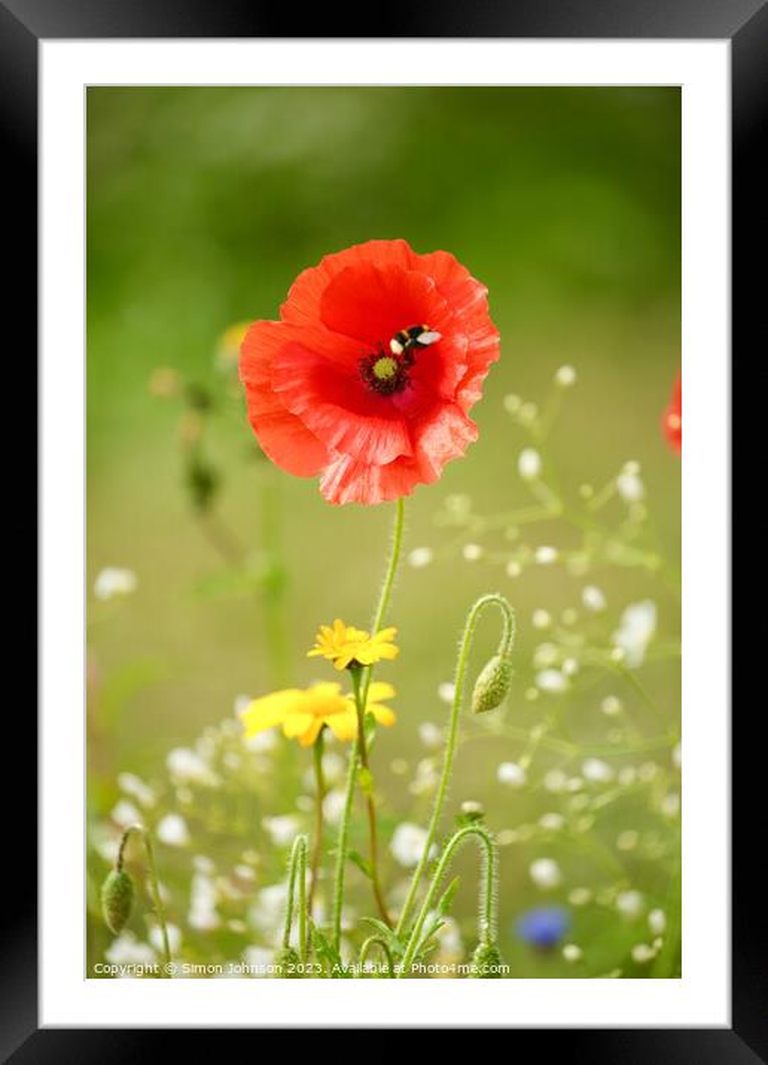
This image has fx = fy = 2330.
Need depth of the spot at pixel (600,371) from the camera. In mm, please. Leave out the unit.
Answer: 672
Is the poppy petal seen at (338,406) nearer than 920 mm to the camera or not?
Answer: yes
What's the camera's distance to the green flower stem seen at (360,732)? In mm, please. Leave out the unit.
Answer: 634
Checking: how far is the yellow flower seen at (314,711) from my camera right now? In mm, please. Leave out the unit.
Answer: 648
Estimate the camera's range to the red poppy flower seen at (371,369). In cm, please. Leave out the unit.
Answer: 63.5
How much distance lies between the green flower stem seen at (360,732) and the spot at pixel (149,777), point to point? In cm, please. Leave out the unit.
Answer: 7.3
